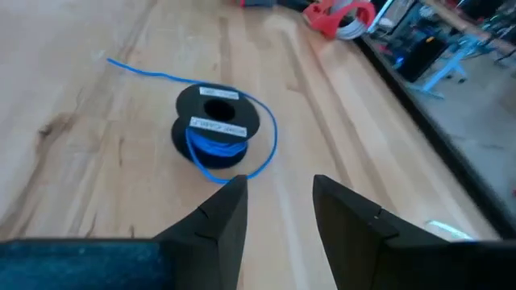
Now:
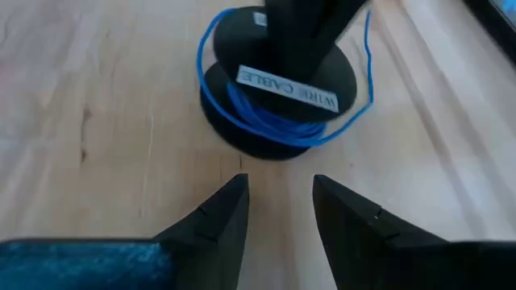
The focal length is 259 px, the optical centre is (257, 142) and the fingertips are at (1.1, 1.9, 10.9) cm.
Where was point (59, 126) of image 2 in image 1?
[107, 147]
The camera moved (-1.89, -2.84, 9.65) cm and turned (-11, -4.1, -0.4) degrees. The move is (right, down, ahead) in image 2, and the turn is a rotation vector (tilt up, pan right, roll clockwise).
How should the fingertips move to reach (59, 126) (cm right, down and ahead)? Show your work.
Match in image 1: (107, 147)
Lens distortion: small
Corrected for the turn = (107, 147) rotated by (11, 4.1, 0.4) degrees = (129, 97)
Shift in x = 129 - 59 = 70 px
Pixels from centre = 129 - 257 = -128 px
Depth = (focal length · move right - pixels from centre · move ahead) / shift = (259 · (-1.89) - (-128) · 9.65) / 70 = (-489.51 - (-1235.2)) / 70 = 745.69 / 70 = 10.7 cm
Right of the camera = (x - centre x) · depth / focal length = (59 - 257) · 10.7 / 259 = -8.2 cm
Down from the camera = (y - centre y) · depth / focal length = (126 - 142) · 10.7 / 259 = -0.7 cm
From the fingertips = (right, down, depth) - fingertips = (-8.2, -0.7, 10.7) - (1.1, 1.9, 10.9) = (-9.3, -2.6, -0.2) cm
Would closing now pinch that exact spot? no
